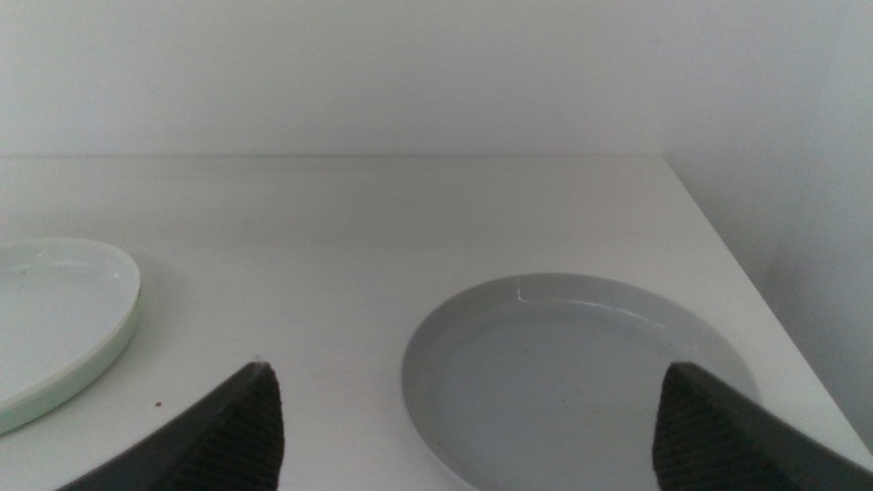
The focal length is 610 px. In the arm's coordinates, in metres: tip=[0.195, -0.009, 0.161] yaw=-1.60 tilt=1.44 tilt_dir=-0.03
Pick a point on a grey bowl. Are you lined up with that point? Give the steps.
Grey bowl: at (580, 375)
Spot straight below the gripper: below the image
Offset right in the image ~ 0.075 m
Offset up in the image ~ 0.187 m
Image right, in the arm's axes = (cos(yaw), sin(yaw)) = (cos(-1.60), sin(-1.60)) = (-0.029, -1.000)
Image up, in the arm's axes = (-sin(yaw), cos(yaw)) = (1.000, -0.029)
Move = offset right * image right + offset up * image up = 0.075 * (-0.029, -1.000) + 0.187 * (1.000, -0.029) = (0.185, -0.080) m
New position = tip + move = (0.195, -0.009) + (0.185, -0.080) = (0.380, -0.089) m
Distance to move = sqrt(0.185**2 + (-0.080)**2) = 0.202 m
Lined up (within 0.02 m)? 0.202 >= 0.02, so no
